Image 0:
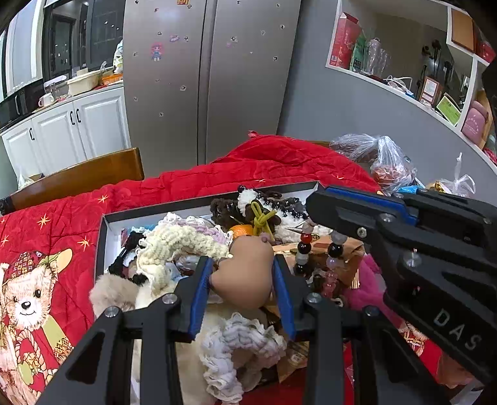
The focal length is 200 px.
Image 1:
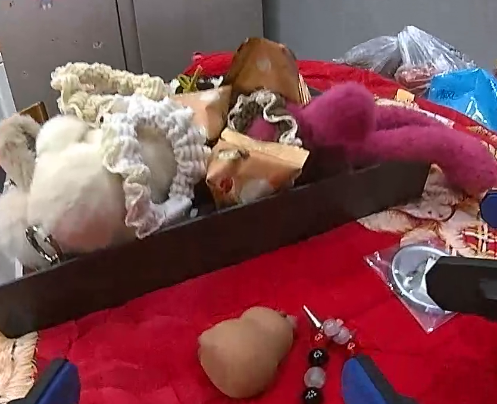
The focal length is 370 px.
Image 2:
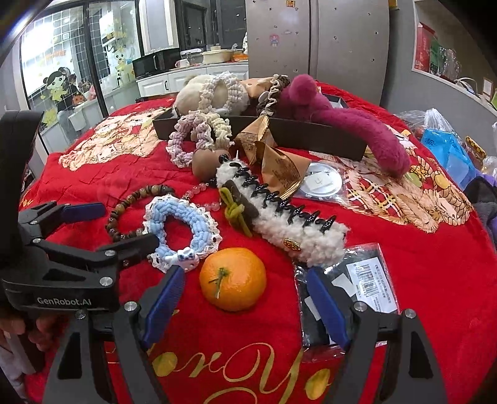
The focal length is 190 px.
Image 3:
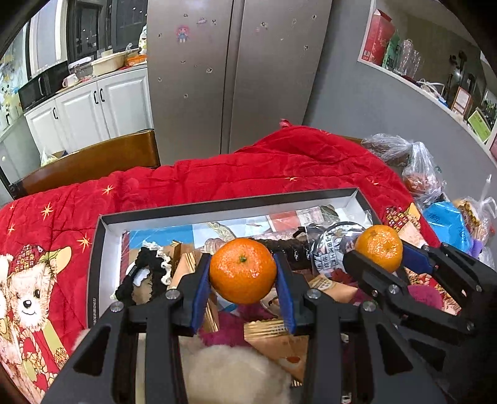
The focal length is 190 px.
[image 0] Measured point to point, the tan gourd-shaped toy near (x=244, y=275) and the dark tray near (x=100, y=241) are 0.177 m apart.
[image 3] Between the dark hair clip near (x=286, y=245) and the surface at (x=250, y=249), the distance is 0.066 m.
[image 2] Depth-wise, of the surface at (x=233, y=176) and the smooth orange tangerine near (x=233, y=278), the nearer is the smooth orange tangerine near (x=233, y=278).
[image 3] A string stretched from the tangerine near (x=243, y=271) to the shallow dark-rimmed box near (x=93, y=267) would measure 0.138 m.
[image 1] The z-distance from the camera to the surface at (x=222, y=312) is 0.179 m.
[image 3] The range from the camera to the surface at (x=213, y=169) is 0.264 m.
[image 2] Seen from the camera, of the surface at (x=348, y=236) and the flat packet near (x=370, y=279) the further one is the surface at (x=348, y=236).
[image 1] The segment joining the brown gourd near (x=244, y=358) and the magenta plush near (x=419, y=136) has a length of 0.184 m.
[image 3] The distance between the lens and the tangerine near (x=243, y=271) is 0.092 m.
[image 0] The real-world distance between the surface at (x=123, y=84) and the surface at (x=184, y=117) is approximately 0.384 m.
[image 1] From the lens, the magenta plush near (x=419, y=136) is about 0.227 m away.
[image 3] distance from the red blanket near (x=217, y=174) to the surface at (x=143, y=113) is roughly 1.305 m
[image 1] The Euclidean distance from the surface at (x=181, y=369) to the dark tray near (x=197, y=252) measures 0.063 m.
